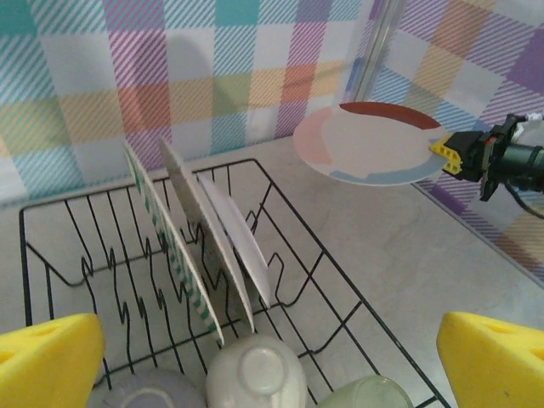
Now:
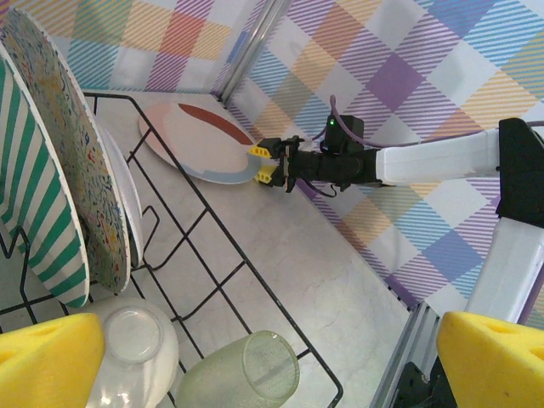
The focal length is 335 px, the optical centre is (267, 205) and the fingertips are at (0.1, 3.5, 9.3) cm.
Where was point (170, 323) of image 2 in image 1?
[296, 359]
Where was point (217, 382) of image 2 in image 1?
out of view
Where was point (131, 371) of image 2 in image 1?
[263, 403]
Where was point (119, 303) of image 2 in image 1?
[253, 341]
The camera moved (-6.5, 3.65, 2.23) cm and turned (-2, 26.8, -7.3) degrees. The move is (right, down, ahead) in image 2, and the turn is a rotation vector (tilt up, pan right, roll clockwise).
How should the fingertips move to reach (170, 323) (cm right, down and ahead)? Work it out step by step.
In image 1: (296, 359)
Lens distortion: small
Without the rotation = (296, 359) rotated by (2, -26.8, 7.3) degrees = (112, 350)
Shift in x = 112 - 170 = -58 px
Pixels from centre = 112 - 267 = -155 px
Depth = (focal length × move right - pixels from centre × move ahead) / shift = (335 × (-6.5) - (-155) × 2.23) / (-58) = (-2177.5 - (-345.65)) / (-58) = -1831.85 / (-58) = 31.6 cm
Right of the camera = (x - centre x) × depth / focal length = (170 - 267) × 31.6 / 335 = -9.1 cm
Down from the camera = (y - centre y) × depth / focal length = (323 - 205) × 31.6 / 335 = 11.1 cm
Offset = (right, down, depth) - fingertips = (-9.1, 11.1, 31.6) - (0.1, 3.5, 9.3) = (-9.2, 7.6, 22.3) cm
Is that point where the fingertips would close? no
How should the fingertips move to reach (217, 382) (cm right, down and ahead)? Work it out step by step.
In image 1: out of view, so can't triangulate
Depth by eye ≈ 27.0 cm
Right of the camera ≈ -4.1 cm
Down from the camera ≈ 14.5 cm
Offset = (right, down, depth) - fingertips = (-4.1, 14.5, 27.0) - (0.1, 3.5, 9.3) = (-4.2, 11.0, 17.7) cm
Is that point where the fingertips would close? no
